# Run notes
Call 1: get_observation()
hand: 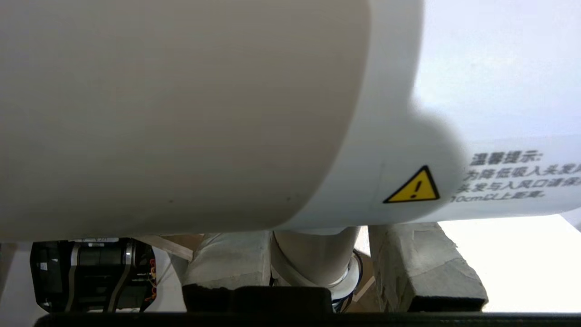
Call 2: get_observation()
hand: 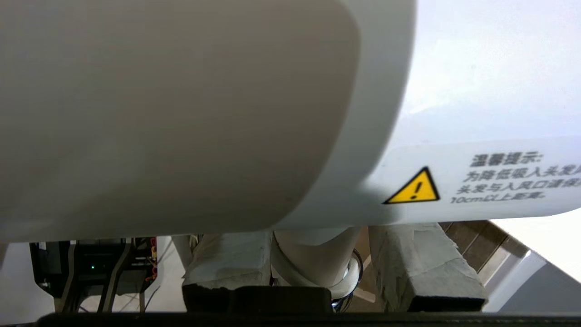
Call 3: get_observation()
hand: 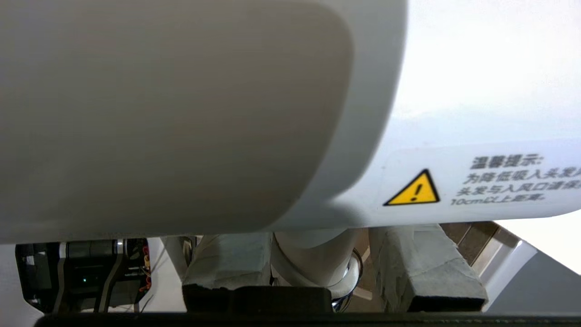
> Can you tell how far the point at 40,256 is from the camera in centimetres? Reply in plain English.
Its depth is about 74.5 centimeters.
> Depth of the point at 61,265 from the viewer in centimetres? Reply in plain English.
It's roughly 75.4 centimeters from the lens.
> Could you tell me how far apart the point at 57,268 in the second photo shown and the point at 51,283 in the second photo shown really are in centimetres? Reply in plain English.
Best guess: 4.0 centimeters.
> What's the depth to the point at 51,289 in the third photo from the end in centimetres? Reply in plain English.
Estimated at 76.8 centimeters.
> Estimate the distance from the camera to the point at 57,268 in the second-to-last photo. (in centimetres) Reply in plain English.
I'd estimate 77.5 centimeters.
